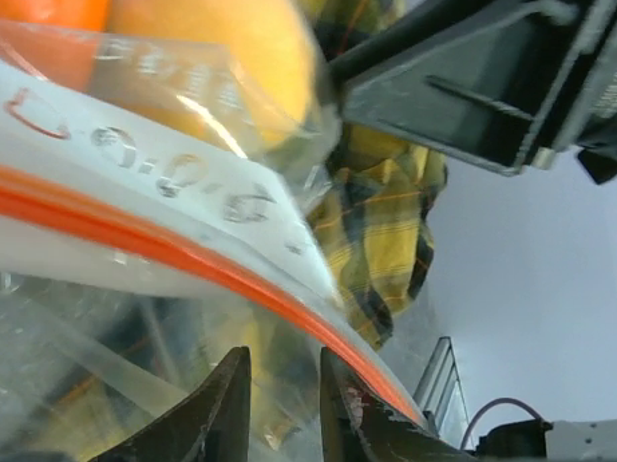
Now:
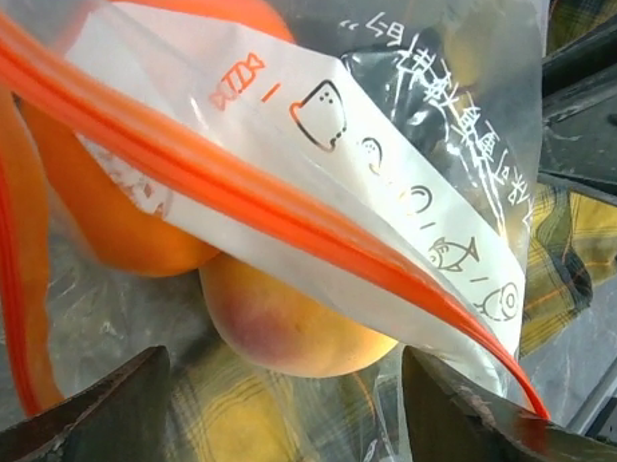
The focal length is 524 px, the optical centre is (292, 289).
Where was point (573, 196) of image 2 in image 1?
[367, 240]
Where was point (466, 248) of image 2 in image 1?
moved
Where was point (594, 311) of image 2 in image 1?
[399, 338]
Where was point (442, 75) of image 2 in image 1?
moved
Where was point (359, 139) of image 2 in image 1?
moved
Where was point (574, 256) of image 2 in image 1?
[375, 293]
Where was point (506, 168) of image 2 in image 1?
moved
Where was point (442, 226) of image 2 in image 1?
moved
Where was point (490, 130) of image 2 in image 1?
moved
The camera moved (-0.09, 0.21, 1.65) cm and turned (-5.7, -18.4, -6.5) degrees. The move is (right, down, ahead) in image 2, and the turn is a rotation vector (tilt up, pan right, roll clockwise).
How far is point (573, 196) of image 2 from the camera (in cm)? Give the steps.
Match in image 1: (367, 240)
Lens distortion: small
With the camera's turn undone = (367, 240) rotated by (5.7, 18.4, 6.5) degrees = (565, 198)
Shift in x = 565 - 573 = -8 px, too small to triangulate
Estimated depth ≈ 40.1 cm
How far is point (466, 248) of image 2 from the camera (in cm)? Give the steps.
Match in image 1: it moved, so can't triangulate
Estimated depth ≈ 13.8 cm
